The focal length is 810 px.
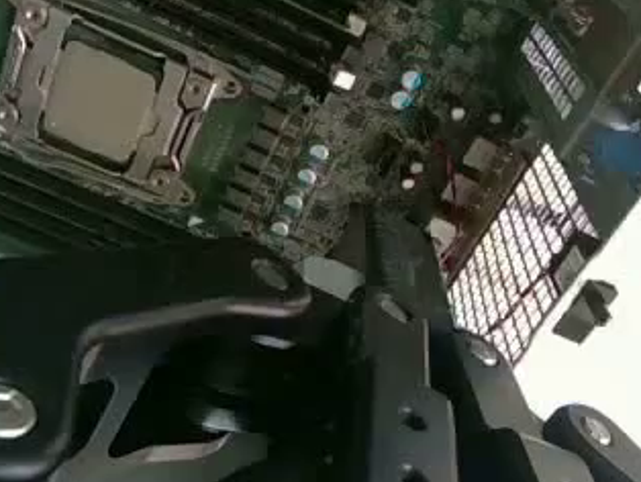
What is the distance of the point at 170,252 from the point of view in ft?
0.36

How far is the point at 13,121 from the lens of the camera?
1.149ft

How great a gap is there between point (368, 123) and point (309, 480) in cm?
27.2

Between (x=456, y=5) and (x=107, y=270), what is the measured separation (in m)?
0.26

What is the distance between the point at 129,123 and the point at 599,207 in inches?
7.99

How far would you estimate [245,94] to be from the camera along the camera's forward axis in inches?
13.62

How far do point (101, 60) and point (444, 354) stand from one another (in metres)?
0.25

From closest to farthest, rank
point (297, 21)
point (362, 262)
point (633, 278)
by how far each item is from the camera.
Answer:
1. point (362, 262)
2. point (633, 278)
3. point (297, 21)

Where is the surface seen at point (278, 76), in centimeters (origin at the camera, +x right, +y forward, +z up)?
(-1.7, 34.1, 6.8)

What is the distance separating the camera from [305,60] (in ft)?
1.10

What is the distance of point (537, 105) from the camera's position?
27.6cm

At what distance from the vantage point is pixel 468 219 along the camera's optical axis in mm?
345

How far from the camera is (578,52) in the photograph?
25.7 cm

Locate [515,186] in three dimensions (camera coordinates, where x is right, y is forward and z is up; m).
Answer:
(0.077, 0.320, 0.021)

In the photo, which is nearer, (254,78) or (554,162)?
(554,162)

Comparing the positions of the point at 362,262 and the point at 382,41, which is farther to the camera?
the point at 382,41

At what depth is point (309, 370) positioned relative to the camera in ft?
0.39

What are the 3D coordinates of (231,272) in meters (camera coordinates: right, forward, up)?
(-0.012, 0.112, -0.004)

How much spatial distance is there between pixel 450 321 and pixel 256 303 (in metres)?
0.04

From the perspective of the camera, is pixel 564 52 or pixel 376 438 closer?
pixel 376 438

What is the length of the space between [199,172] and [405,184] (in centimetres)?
9.2

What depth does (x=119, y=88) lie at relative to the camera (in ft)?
1.12

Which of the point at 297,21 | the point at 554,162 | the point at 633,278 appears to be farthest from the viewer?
the point at 297,21
